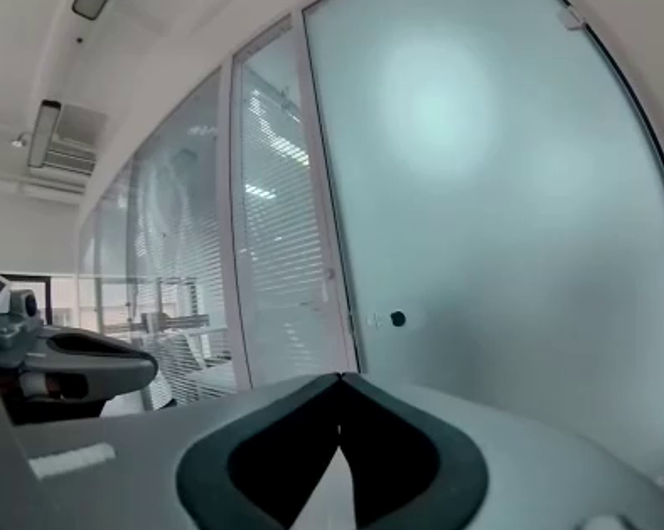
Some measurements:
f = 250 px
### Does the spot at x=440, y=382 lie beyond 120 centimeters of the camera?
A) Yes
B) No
B

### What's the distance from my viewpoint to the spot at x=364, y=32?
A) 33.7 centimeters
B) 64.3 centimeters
B

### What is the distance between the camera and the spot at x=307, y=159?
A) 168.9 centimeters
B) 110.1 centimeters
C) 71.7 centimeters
C

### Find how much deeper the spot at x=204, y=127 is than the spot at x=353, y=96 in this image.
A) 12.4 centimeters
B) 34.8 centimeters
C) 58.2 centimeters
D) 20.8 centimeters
B

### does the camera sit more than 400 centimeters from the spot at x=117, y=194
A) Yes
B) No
B

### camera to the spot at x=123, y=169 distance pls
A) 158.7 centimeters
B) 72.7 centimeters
A

